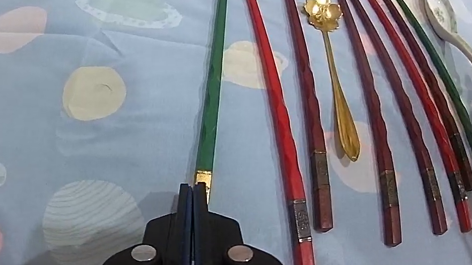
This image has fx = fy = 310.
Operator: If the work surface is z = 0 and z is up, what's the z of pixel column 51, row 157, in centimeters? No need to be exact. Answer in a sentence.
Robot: Relative to the work surface, the height of pixel column 51, row 157 is 0 centimeters.
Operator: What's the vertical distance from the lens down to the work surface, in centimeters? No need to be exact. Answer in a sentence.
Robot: The lens's height over the work surface is 14 centimeters.
